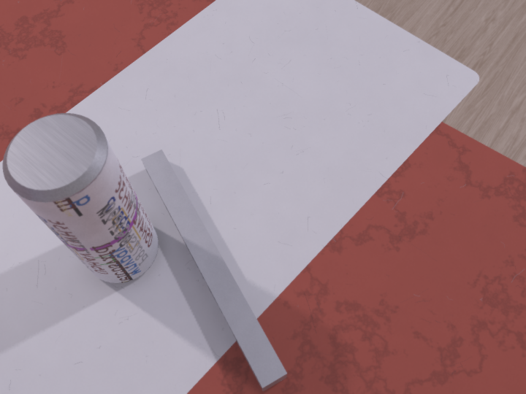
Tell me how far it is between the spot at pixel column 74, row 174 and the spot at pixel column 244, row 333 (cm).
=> 15.0 cm
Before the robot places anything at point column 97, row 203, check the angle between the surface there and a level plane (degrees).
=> 90 degrees
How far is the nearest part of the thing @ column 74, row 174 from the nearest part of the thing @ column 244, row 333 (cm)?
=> 1.5 cm
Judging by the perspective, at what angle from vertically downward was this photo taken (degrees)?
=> 28 degrees
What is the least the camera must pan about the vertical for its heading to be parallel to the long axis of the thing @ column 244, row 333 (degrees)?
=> 26 degrees
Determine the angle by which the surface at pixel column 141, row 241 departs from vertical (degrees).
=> 0 degrees
